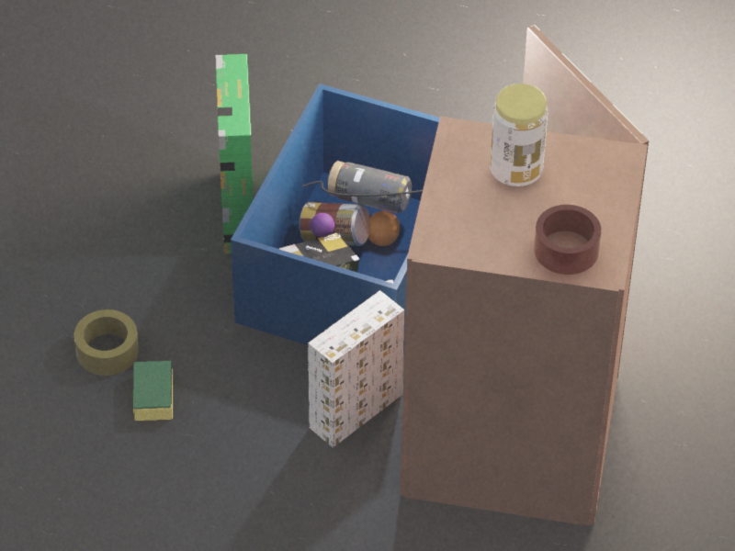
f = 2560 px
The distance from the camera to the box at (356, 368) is 13.8 ft.
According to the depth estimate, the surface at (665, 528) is 13.8 ft from the camera.
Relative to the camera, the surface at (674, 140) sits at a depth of 15.7 ft.
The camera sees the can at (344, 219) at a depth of 14.8 ft.
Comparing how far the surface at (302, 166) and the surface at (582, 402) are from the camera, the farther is the surface at (302, 166).
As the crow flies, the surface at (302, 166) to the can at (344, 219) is 0.4 ft.
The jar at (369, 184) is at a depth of 14.8 ft.
